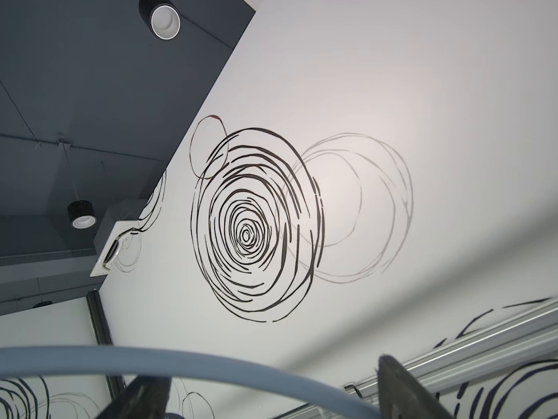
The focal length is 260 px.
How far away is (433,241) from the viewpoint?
313mm

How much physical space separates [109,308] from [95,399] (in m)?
0.23

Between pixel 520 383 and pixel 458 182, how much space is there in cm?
20.9

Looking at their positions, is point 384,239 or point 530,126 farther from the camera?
point 384,239

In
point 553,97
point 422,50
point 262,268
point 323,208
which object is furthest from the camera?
point 262,268

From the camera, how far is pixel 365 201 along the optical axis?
35.4 cm

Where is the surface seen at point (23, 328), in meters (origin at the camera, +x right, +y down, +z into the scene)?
(-0.716, 0.312, 0.714)

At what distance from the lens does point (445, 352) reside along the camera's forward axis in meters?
0.29

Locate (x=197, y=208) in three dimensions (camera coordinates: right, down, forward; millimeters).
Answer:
(-173, -2, 551)

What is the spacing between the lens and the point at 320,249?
0.39 metres

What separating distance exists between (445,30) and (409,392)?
357mm

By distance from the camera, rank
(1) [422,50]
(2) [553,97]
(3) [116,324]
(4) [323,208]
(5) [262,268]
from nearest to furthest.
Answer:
(2) [553,97] → (1) [422,50] → (4) [323,208] → (5) [262,268] → (3) [116,324]

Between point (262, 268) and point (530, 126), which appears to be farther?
point (262, 268)

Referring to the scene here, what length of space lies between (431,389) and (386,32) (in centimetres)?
39.8

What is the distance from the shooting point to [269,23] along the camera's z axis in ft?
1.42

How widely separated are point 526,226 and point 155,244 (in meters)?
0.68

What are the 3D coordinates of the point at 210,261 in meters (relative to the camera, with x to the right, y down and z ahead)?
(-0.140, 0.100, 0.533)

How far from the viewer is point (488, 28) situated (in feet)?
0.91

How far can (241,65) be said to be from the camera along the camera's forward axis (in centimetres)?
47.2

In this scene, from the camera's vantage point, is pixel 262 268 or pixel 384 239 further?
pixel 262 268

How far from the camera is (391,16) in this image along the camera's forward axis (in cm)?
32.8

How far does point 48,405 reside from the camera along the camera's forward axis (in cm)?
65.5

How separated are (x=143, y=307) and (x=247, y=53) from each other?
0.64 metres
